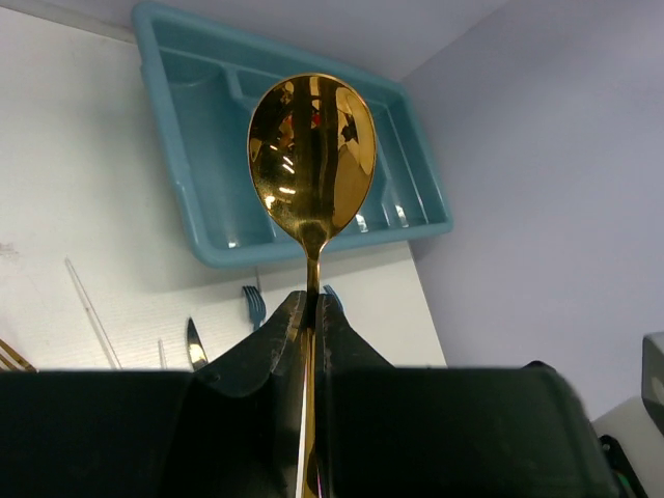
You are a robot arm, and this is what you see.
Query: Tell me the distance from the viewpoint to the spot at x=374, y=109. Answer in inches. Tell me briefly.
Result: The estimated depth of the spot at x=374, y=109 from the camera is 29.7 inches.
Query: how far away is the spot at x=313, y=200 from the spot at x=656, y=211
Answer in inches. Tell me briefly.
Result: Between the spot at x=656, y=211 and the spot at x=313, y=200, the distance is 25.0 inches.
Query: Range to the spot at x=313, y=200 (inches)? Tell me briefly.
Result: The spot at x=313, y=200 appears at a camera distance of 5.1 inches.
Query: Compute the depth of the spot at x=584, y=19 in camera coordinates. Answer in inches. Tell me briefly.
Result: The spot at x=584, y=19 is at a depth of 23.4 inches.
